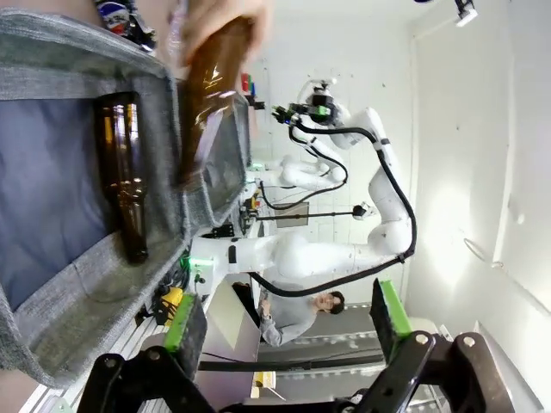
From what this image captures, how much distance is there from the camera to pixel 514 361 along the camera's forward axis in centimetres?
161.2

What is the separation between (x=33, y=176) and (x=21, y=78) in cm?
8.2

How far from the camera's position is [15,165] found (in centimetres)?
17.8

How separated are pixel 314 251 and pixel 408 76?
3.016 m

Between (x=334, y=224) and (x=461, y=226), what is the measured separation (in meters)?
1.538

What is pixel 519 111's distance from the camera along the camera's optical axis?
5.099ft

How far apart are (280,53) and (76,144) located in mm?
3366

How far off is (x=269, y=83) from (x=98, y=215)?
331.2cm

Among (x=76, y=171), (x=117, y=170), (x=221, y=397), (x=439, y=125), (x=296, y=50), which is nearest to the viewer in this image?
(x=76, y=171)

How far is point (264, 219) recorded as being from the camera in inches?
101.54

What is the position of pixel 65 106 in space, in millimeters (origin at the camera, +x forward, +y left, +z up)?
(239, 200, 100)

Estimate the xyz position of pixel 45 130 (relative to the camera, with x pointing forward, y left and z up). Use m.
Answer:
(0.213, 0.200, 0.070)

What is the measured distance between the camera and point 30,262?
0.194 meters

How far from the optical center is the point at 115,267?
321 millimetres

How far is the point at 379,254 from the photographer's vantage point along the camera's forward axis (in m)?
0.918

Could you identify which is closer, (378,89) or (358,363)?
(358,363)

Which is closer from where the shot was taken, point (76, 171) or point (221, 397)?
point (76, 171)

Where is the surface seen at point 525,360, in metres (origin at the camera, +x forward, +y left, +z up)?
(1.486, -1.746, -1.043)

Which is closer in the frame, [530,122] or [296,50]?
[530,122]

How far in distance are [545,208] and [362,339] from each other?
2585mm

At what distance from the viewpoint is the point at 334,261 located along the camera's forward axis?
0.916 meters

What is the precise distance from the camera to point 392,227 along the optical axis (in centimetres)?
89.6

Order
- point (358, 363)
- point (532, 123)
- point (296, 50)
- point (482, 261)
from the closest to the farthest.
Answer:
point (358, 363)
point (532, 123)
point (482, 261)
point (296, 50)
